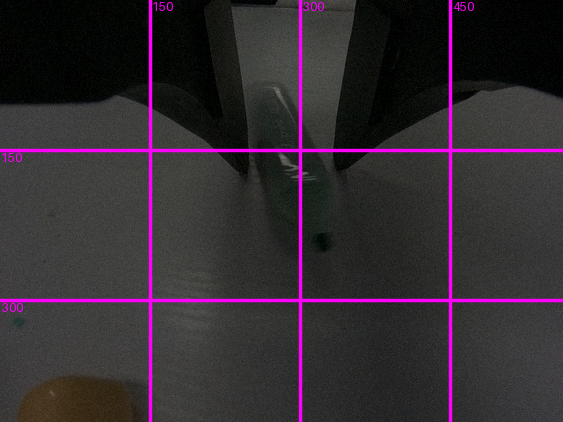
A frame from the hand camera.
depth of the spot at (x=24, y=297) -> 108 mm.
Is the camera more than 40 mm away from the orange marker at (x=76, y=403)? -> Yes.
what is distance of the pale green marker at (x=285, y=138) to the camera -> 143 mm.
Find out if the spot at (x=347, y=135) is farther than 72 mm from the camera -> Yes.
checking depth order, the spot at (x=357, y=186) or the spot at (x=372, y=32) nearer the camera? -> The spot at (x=372, y=32).
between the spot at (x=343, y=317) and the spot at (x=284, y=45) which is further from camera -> The spot at (x=284, y=45).
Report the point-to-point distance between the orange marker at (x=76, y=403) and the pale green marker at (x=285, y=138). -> 109 mm.
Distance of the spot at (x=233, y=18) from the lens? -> 92 mm.
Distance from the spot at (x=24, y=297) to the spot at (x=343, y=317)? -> 99 mm.
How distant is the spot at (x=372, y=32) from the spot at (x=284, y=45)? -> 164 mm.
